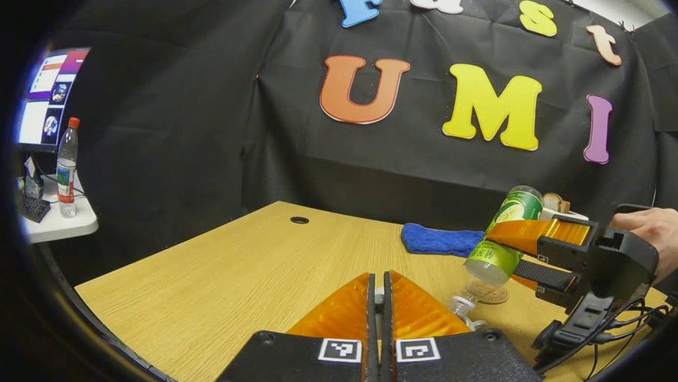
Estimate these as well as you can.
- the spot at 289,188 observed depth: 854mm
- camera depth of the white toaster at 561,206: 437mm
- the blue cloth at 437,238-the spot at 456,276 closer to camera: the spot at 456,276
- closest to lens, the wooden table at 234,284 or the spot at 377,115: the wooden table at 234,284
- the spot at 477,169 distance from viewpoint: 650mm
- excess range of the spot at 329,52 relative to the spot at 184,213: 117mm
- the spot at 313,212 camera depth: 744mm
